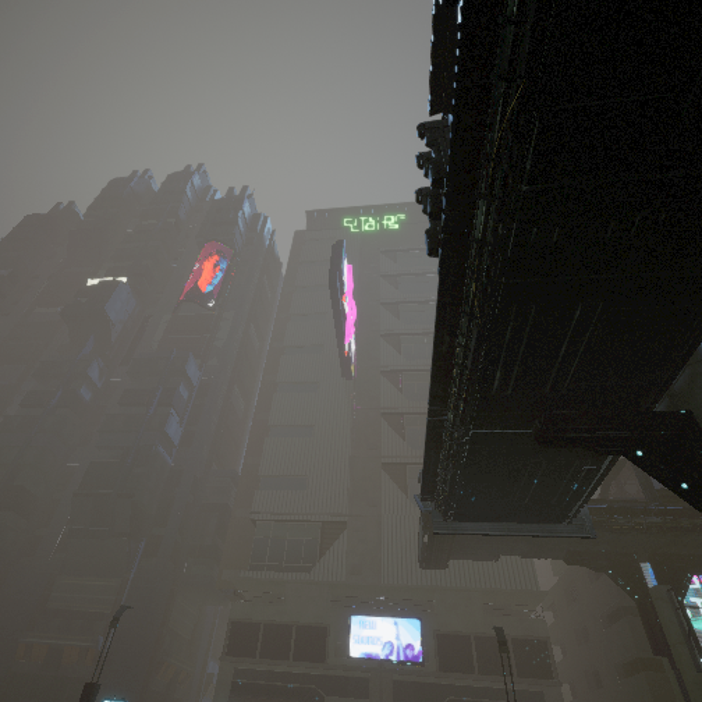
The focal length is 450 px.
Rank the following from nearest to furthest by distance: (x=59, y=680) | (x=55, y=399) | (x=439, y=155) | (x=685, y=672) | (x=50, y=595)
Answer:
(x=439, y=155) < (x=685, y=672) < (x=59, y=680) < (x=50, y=595) < (x=55, y=399)

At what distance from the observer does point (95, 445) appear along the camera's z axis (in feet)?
153

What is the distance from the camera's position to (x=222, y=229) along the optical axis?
69168 millimetres

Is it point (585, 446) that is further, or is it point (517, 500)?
point (517, 500)

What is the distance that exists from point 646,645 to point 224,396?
44315 mm

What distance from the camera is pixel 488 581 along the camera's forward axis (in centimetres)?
3450

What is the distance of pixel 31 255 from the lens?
72504mm

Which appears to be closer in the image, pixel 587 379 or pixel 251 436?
pixel 587 379

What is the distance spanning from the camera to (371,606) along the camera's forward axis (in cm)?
3621

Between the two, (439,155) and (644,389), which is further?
(644,389)

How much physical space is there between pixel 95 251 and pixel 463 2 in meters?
80.1

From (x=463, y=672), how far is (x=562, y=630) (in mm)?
13748

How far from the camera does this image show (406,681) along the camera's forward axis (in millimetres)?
30084

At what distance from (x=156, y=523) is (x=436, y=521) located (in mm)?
33041

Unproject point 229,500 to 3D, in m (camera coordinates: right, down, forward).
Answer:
(-13.04, 15.97, 45.60)

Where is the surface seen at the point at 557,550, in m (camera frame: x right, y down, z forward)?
(11.64, 11.38, 25.33)

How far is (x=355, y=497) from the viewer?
40165 millimetres

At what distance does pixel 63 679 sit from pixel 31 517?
15850mm

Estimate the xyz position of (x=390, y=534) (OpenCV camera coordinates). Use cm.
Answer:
(333, 1581, 3760)

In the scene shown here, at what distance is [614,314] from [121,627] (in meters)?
40.8

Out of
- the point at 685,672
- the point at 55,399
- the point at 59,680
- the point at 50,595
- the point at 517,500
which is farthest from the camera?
the point at 55,399

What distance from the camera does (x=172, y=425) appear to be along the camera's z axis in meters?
44.0

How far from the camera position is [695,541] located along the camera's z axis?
23.5 m
